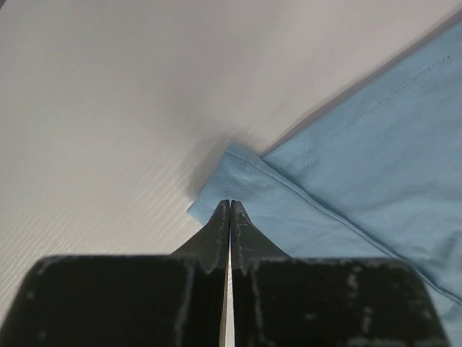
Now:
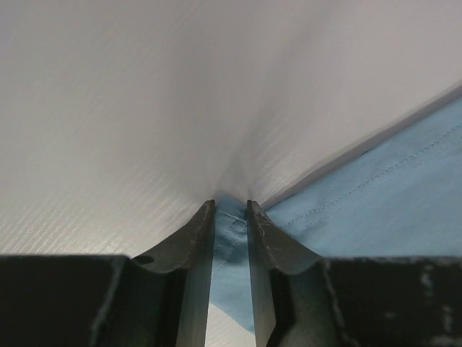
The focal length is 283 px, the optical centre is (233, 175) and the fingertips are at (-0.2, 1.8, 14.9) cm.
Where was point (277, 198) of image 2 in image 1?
[278, 142]
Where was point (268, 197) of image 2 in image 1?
[270, 141]
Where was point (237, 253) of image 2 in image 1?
[245, 192]
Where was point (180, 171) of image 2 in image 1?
[195, 120]
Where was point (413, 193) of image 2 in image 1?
[393, 131]
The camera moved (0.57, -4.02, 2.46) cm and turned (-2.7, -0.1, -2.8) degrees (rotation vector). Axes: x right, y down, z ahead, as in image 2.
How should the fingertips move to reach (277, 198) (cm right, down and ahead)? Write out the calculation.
Match in image 1: (278, 142)
Lens distortion: small
Without the rotation = (278, 142) rotated by (2.7, 0.1, 2.8) degrees = (281, 131)
Disparity in y = 131 - 198 = -67 px
Pixels from centre = 131 - 175 = -44 px
Depth = (focal length · move down - pixels from centre · move ahead) / disparity = (283 · (-4.02) - (-44) · 2.46) / (-67) = (-1137.66 - (-108.24)) / (-67) = -1029.42 / (-67) = 15.4 cm
Right of the camera = (x - centre x) · depth / focal length = (277 - 233) · 15.4 / 283 = 2.4 cm
Down from the camera = (y - centre y) · depth / focal length = (198 - 175) · 15.4 / 283 = 1.3 cm
From the fingertips = (right, down, depth) - fingertips = (2.4, 1.3, 15.4) - (-0.2, 1.8, 14.9) = (2.6, -0.5, 0.5) cm
Would the fingertips close on that exact spot? maybe
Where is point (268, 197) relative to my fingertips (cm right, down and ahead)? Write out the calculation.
Match in image 1: (270, 141)
Lens distortion: small
Without the rotation = (270, 141) rotated by (2.7, 0.1, 2.8) degrees = (273, 129)
Disparity in y = 129 - 197 = -68 px
Pixels from centre = 129 - 175 = -46 px
Depth = (focal length · move down - pixels from centre · move ahead) / disparity = (283 · (-4.02) - (-46) · 2.46) / (-68) = (-1137.66 - (-113.16)) / (-68) = -1024.5 / (-68) = 15.1 cm
Right of the camera = (x - centre x) · depth / focal length = (268 - 233) · 15.1 / 283 = 1.9 cm
Down from the camera = (y - centre y) · depth / focal length = (197 - 175) · 15.1 / 283 = 1.2 cm
From the fingertips = (right, down, depth) - fingertips = (1.9, 1.2, 15.1) - (-0.2, 1.8, 14.9) = (2.1, -0.6, 0.2) cm
Would the fingertips close on that exact spot? maybe
